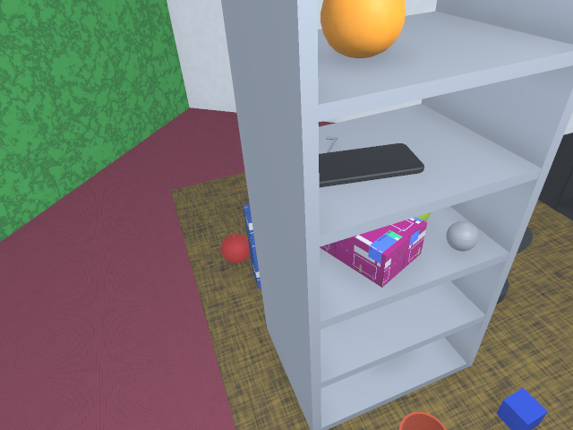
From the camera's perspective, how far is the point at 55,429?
1.56 m

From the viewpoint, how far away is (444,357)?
0.74 metres

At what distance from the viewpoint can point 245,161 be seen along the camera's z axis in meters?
0.58

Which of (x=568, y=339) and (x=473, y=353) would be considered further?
(x=568, y=339)

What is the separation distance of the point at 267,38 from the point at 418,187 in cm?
24.0

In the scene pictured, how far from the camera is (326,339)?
2.066ft

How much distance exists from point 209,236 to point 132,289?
4.146ft

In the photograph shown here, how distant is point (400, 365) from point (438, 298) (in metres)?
0.15

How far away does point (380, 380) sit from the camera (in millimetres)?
716

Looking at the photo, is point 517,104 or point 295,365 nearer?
point 517,104

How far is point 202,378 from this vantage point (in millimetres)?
1700

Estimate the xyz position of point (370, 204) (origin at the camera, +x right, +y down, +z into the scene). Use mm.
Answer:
(93, -11, 442)

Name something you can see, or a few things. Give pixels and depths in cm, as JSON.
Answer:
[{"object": "ball", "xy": [462, 236], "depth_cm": 54.7}, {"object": "block", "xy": [521, 411], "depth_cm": 62.9}, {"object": "phone", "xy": [367, 164], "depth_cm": 49.6}]

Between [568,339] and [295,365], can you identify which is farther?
[568,339]

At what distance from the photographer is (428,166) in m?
0.50

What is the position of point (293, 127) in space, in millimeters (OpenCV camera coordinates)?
(6, -76, 346)

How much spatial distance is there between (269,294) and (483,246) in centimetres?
34.7

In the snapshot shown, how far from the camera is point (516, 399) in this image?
0.65 meters
